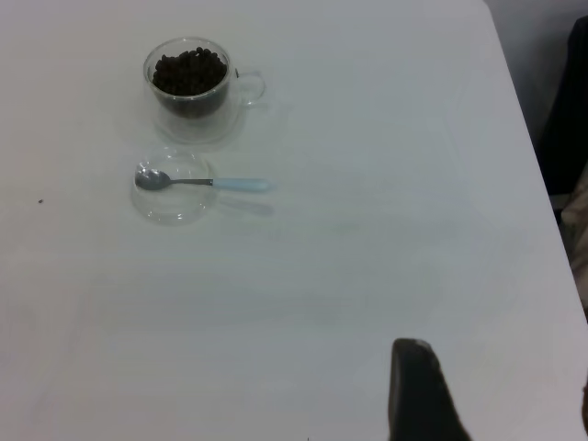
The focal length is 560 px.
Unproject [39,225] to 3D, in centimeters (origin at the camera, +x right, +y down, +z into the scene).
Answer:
(-24.1, 0.0, 54.2)

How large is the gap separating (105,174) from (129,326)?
173 mm

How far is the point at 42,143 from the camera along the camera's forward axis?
1.958 feet

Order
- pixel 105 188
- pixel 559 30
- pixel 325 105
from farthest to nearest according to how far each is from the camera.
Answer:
pixel 559 30 → pixel 325 105 → pixel 105 188

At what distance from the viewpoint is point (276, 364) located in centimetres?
47.1

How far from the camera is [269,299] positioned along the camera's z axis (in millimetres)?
503

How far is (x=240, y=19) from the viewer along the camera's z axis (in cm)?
70.8

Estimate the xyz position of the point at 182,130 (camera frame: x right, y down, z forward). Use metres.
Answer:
(-0.114, -0.102, 0.596)

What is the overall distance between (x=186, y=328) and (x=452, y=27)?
49.6cm

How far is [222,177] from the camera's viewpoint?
57.7 centimetres

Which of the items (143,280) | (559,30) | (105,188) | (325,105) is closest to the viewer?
(143,280)

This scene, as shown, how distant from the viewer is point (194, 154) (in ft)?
1.940

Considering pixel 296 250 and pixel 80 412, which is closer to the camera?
pixel 80 412

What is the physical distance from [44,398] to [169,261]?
0.152 metres

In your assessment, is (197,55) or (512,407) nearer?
(512,407)

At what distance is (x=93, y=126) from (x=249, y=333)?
11.71 inches

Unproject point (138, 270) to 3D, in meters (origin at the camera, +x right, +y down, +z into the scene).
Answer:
(-0.139, 0.042, 0.518)

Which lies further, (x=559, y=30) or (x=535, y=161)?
(x=559, y=30)

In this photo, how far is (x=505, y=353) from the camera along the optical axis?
0.479m

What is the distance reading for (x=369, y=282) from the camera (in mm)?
513

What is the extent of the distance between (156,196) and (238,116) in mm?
134

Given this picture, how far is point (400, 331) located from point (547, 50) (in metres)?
0.625

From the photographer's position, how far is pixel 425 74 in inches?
25.89
